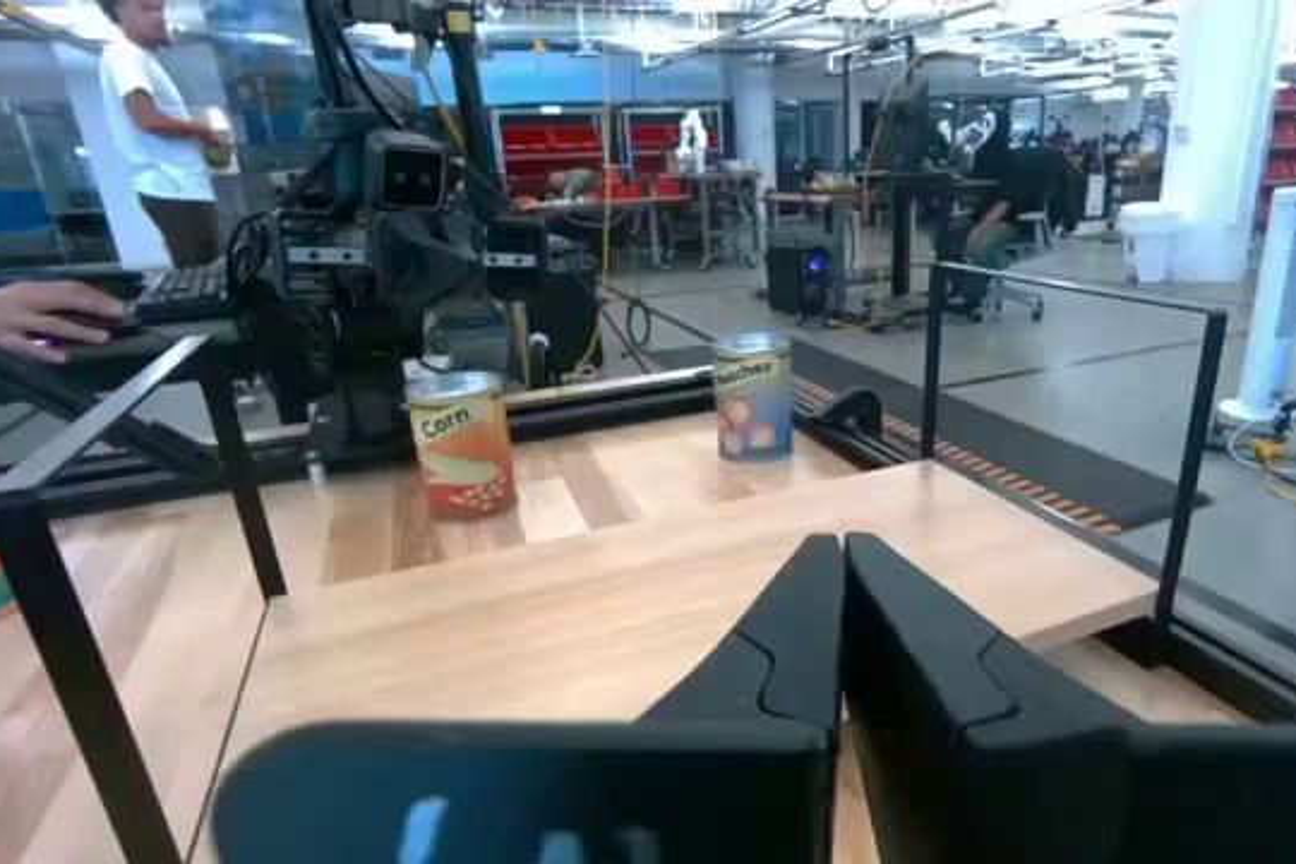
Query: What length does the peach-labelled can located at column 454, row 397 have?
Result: Taking its longest dimension, the peach-labelled can located at column 454, row 397 measures about 0.11 metres.
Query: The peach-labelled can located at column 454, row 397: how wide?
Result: The peach-labelled can located at column 454, row 397 measures 0.06 metres across.
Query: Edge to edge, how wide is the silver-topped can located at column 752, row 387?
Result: A grasp on the silver-topped can located at column 752, row 387 requires a jaw opening of about 0.07 metres.
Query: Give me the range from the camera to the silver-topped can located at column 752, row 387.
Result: The distance from the camera to the silver-topped can located at column 752, row 387 is 0.67 metres.
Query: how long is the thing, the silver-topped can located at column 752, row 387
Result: The true length of the silver-topped can located at column 752, row 387, not its pixel size, is 0.11 metres.
